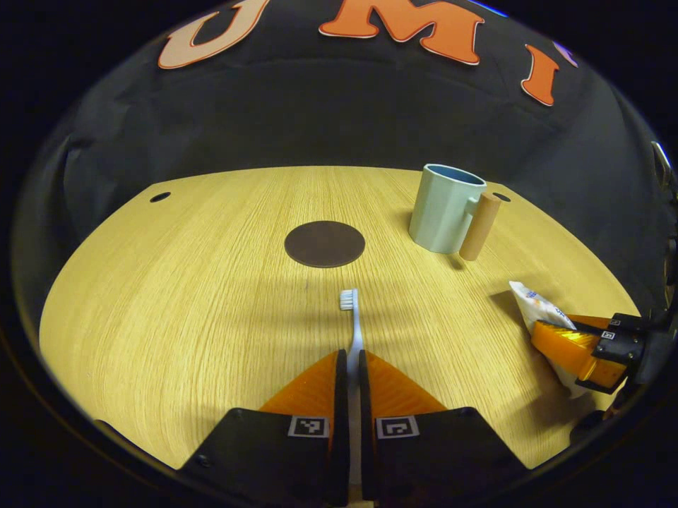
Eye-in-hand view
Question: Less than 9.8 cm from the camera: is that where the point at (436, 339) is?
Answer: Nope

